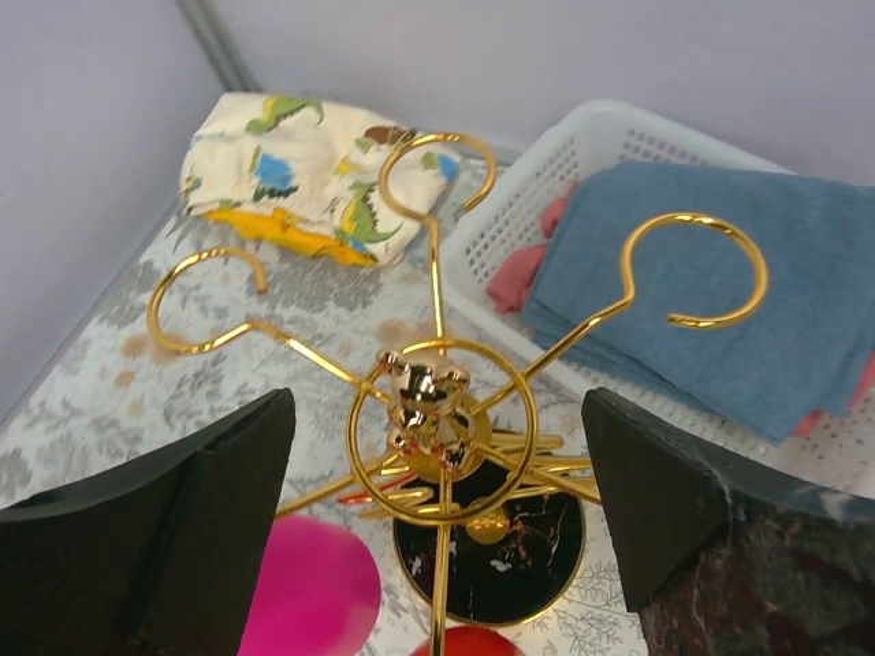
how far do the fingers have to go forward to get to the white basket at (606, 133)
[millimetres]

395

To get my fingers lined up with the white basket at (606, 133), which way and how far do I move sideways? [millimetres]

156 right

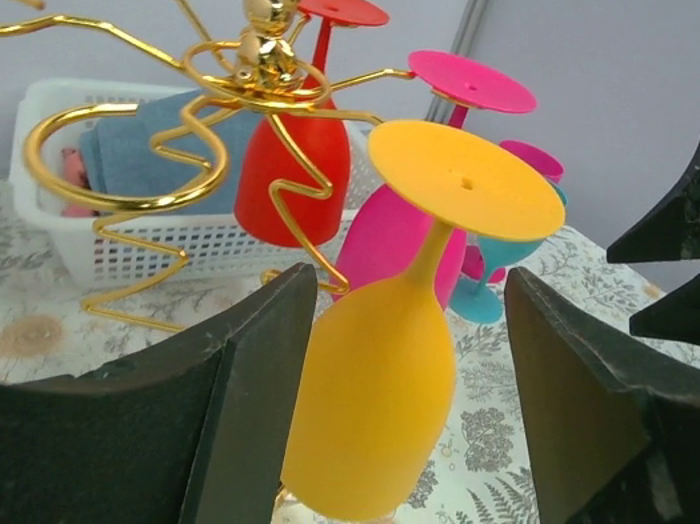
how far do the fingers have to go forward to get to the white basket at (219, 250)
[millimetres]

202

To get my fingers lined up with the white basket at (219, 250), which way and how far do I move sideways? [millimetres]

181 left

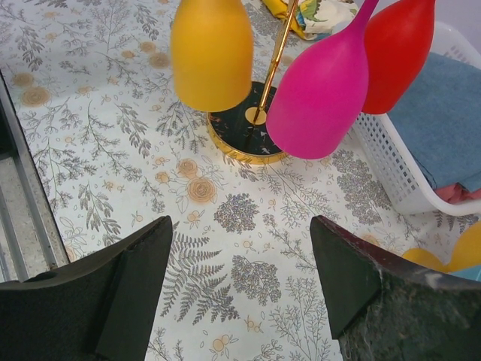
how far do the fingers have to go forward to get to the white basket at (409, 192)
[millimetres]

161

To get my fingers lined up with the white basket at (409, 192), which way and how far do I move sideways? [millimetres]

223 right

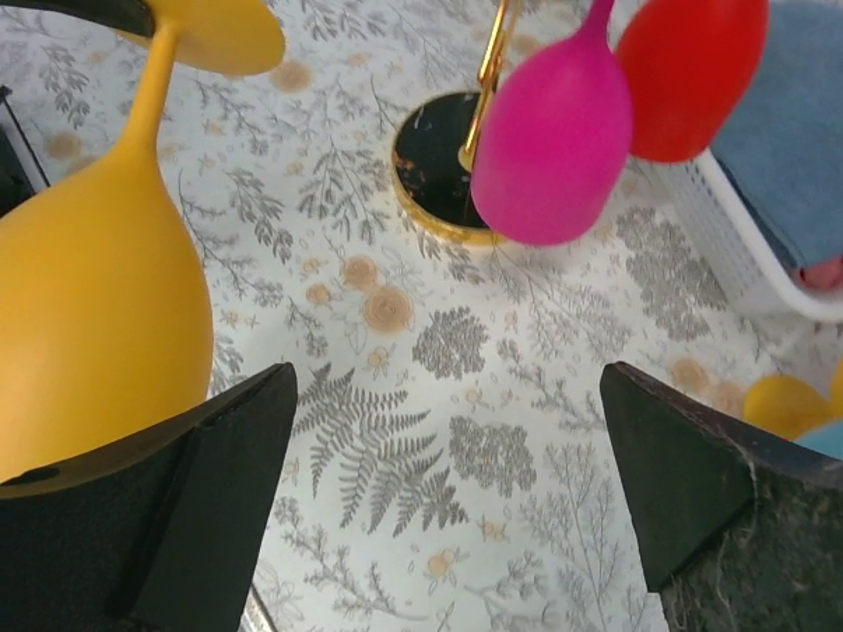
how far do the fingers have to go forward to get to the stem at (141, 129)
[millimetres]

73

To get my fingers lined up with the white basket at (759, 288), which way and how far do I move sideways? [millimetres]

229 right

